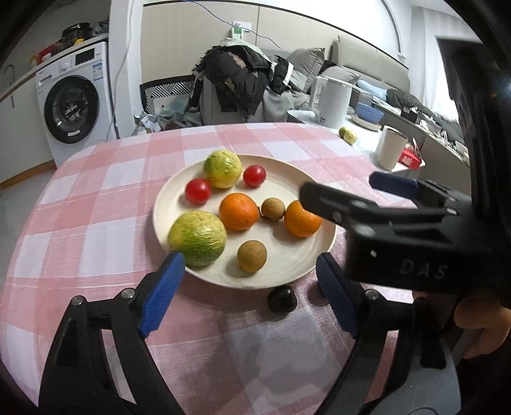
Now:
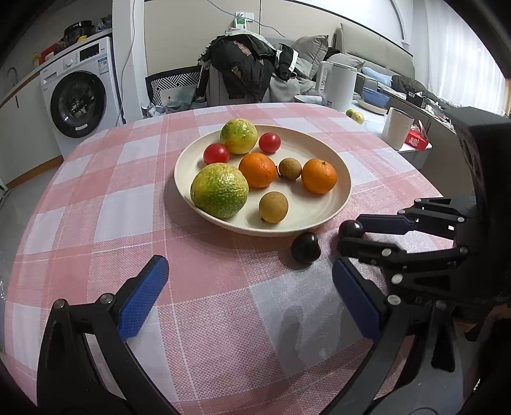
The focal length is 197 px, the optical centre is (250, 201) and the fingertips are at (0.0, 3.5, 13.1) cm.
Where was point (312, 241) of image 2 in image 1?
[288, 294]
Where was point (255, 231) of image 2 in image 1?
[230, 286]
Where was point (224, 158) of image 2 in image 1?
[206, 195]
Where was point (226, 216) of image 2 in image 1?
[203, 264]
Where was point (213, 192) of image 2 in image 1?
[188, 246]
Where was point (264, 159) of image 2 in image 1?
[246, 201]
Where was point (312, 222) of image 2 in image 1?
[291, 271]
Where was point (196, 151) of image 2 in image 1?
[178, 184]
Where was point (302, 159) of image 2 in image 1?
[287, 195]
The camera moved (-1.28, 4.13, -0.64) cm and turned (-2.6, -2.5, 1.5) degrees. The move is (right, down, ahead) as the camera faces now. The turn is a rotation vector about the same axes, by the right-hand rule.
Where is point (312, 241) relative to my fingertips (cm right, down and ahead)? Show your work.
Same point in image 1: (288, 294)
Lens distortion: too large to triangulate
Estimated depth ≈ 17.2 cm
Right of the camera ≈ 5.7 cm
Down from the camera ≈ 3.7 cm
Offset = (right, down, depth) − fingertips = (5.7, 3.7, 17.2) − (0.0, 3.5, 13.1) = (5.7, 0.2, 4.1) cm
Between the fingers? no
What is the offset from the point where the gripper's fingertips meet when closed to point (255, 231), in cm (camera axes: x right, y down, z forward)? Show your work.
Same point in image 1: (230, 286)
Lens distortion: too large to triangulate
Estimated depth ≈ 17.6 cm
Right of the camera = (x − centre x) × depth ÷ focal length = (255 − 250) × 17.6 ÷ 197 = 0.4 cm
Down from the camera = (y − centre y) × depth ÷ focal length = (231 − 201) × 17.6 ÷ 197 = 2.7 cm
Offset = (right, down, depth) − fingertips = (0.4, 2.7, 17.6) − (0.0, 3.5, 13.1) = (0.4, -0.8, 4.5) cm
Between the fingers? no
